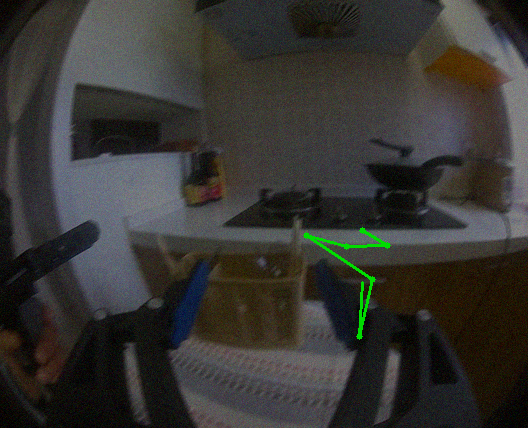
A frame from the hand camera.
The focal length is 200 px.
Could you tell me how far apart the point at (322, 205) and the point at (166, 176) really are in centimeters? 64.8 centimeters.
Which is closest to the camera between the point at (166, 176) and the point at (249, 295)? The point at (249, 295).
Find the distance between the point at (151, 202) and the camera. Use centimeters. 71.0 centimeters.
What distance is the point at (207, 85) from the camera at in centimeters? 97.3 centimeters.
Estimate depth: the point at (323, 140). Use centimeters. 89.8 centimeters.
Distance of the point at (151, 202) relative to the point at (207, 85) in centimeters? 75.8 centimeters.
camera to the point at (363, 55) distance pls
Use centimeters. 69.9 centimeters.
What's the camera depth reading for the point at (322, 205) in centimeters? 72.3 centimeters.
